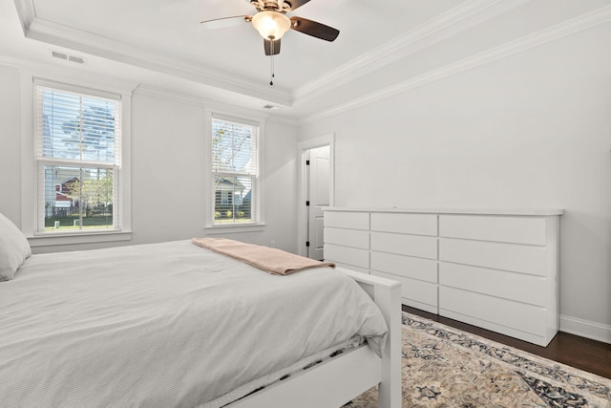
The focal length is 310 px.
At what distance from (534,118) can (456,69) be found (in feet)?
3.10

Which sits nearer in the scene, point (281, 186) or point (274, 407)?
point (274, 407)

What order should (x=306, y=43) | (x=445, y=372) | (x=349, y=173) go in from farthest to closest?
(x=349, y=173) > (x=306, y=43) > (x=445, y=372)

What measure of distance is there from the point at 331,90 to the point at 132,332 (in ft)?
12.1

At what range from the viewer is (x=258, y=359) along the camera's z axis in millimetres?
1064

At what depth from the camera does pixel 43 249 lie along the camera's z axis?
326cm

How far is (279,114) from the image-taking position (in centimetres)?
501

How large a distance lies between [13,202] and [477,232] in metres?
4.46

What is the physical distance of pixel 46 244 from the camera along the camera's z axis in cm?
325

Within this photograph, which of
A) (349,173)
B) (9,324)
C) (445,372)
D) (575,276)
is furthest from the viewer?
(349,173)

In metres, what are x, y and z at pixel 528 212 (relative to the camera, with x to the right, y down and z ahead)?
(1.69, 0.07, 2.33)

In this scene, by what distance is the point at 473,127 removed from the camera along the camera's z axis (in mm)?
3170

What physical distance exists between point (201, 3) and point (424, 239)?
9.45 feet

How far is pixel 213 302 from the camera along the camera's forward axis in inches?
43.8

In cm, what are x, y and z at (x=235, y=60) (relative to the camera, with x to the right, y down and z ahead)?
(-80, -163, 351)

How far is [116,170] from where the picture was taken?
3709mm

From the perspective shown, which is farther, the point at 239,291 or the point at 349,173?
the point at 349,173

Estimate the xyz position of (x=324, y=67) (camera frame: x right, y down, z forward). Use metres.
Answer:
(0.22, -1.62, 3.65)

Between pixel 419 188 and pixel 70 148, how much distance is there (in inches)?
157

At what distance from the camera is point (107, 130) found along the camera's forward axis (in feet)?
12.0

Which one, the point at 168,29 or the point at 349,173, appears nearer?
the point at 168,29

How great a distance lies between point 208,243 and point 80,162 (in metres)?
2.18

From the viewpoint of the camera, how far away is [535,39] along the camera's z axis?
8.88 feet
